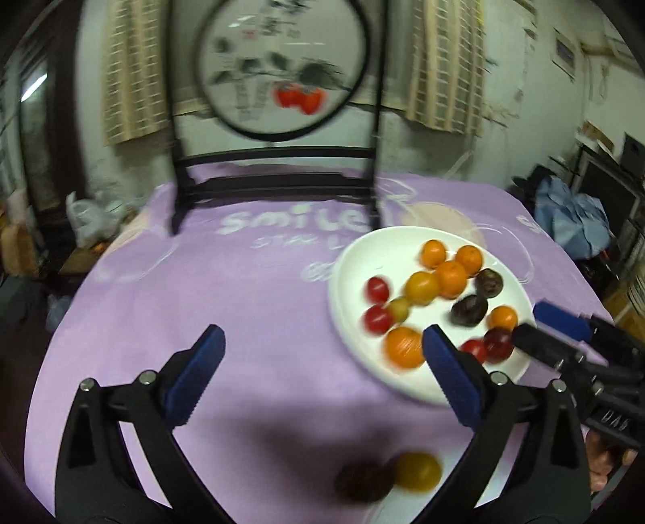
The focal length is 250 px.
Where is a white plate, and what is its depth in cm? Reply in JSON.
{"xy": [388, 252], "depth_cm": 31.5}
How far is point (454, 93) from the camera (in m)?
0.63
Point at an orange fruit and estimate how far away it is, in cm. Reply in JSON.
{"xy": [402, 342], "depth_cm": 18.9}
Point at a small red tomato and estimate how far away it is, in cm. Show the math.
Location: (377, 319)
Endpoints: (367, 330), (387, 310)
Apparent span = √((387 - 367)² + (330 - 310)²) = 28 px
Actual span ≈ 2.6 cm
Distance = focal length × actual span / apparent span = 250 × 2.6 / 28 = 23.2 cm
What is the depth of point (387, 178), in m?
0.51
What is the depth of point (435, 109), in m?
0.65
